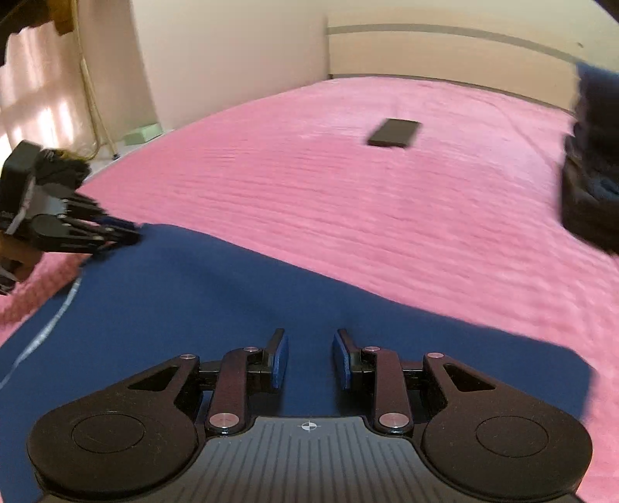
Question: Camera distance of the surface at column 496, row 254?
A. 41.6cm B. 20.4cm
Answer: B. 20.4cm

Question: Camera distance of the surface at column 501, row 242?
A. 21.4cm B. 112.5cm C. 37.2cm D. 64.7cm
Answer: A. 21.4cm

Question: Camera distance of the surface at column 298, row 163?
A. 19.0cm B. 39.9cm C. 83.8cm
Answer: B. 39.9cm

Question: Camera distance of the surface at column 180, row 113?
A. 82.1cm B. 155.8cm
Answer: A. 82.1cm

